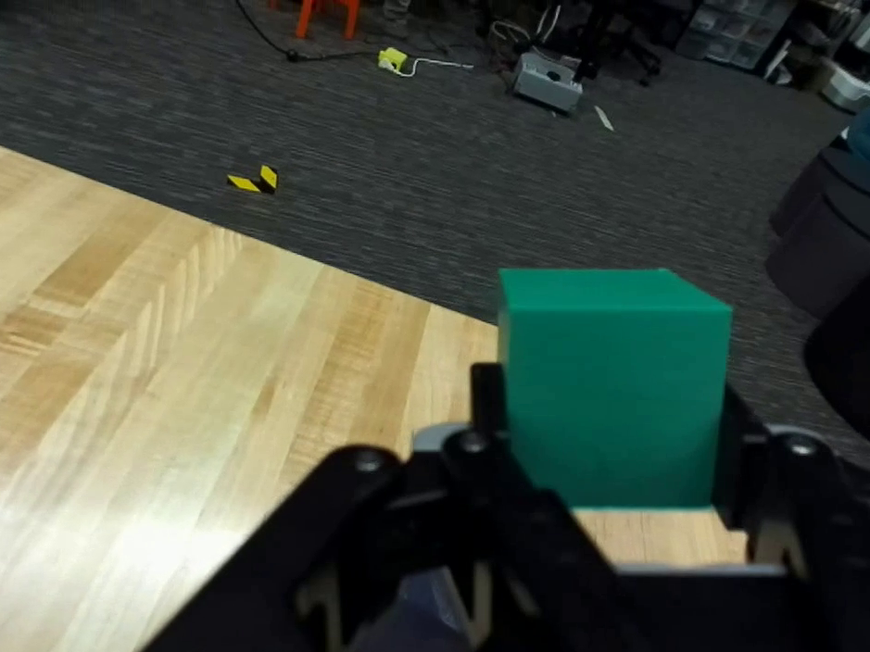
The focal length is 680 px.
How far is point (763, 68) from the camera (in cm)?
478.1
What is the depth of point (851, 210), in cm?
257.6
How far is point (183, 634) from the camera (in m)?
0.080
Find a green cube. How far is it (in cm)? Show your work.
Location: (611, 334)
Edge pixels: (506, 388), (723, 388)
Size in pixels = 723 - 506 = 217 px
Physical size ≈ 4.5 cm
Depth = focal length * physical size / size in pixels = 680 * 4.5 / 217 = 14.1 cm
